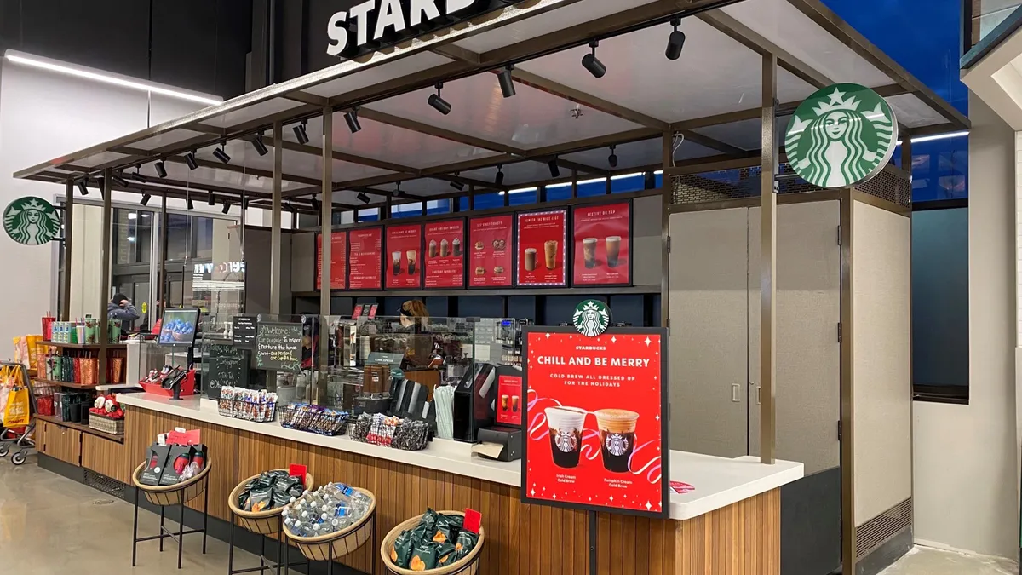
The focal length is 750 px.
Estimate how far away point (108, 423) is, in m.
6.94
